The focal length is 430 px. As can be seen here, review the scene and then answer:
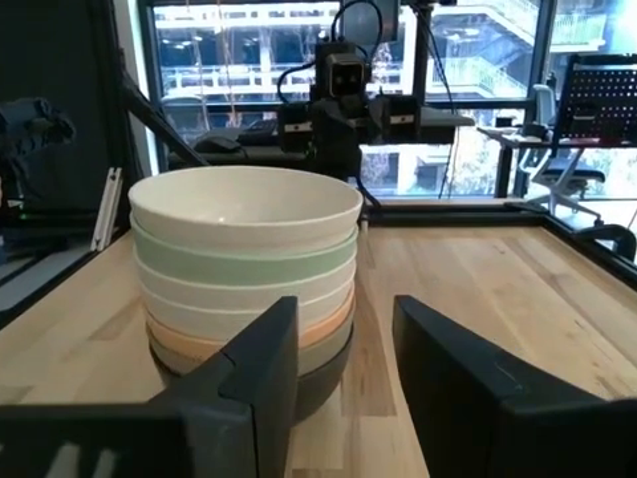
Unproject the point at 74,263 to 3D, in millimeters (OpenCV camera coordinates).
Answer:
(-358, 36, 624)

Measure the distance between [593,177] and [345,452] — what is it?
373.1 centimetres

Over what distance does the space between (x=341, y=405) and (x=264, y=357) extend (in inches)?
12.08

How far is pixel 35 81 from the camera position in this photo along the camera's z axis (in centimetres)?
248.4

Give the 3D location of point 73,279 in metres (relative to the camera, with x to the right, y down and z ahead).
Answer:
(-0.329, 0.054, 0.570)

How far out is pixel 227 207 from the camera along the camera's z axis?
0.341 meters

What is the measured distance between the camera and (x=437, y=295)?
52.9cm

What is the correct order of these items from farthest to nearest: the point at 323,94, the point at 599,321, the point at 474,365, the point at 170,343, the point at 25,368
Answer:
1. the point at 323,94
2. the point at 599,321
3. the point at 25,368
4. the point at 170,343
5. the point at 474,365

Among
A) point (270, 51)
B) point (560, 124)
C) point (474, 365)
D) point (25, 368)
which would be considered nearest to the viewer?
point (474, 365)

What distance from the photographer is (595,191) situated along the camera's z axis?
11.148 feet

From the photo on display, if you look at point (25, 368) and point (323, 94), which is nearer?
point (25, 368)

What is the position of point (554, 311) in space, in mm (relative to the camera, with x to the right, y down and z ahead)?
(267, 82, 494)

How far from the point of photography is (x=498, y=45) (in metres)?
3.419

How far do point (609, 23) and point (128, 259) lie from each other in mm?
3939

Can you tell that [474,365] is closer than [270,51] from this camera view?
Yes

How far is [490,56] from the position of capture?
3.448 metres

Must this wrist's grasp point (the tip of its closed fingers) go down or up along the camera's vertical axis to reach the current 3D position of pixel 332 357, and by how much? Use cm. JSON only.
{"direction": "down", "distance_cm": 6.0}

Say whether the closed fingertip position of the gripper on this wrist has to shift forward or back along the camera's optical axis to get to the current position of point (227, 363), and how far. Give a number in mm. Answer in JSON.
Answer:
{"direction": "back", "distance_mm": 39}

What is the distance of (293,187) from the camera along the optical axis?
13.41 inches

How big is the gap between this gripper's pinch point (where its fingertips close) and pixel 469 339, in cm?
3.5

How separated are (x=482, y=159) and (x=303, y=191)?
320.5 centimetres

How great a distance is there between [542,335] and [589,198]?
3.525m

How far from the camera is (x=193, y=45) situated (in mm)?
3299

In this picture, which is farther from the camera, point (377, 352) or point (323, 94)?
point (323, 94)

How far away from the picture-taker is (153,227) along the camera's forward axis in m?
0.226

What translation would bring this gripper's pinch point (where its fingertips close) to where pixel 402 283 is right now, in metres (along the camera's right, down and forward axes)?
(0.100, 0.039, 0.451)

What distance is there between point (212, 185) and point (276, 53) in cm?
327.4
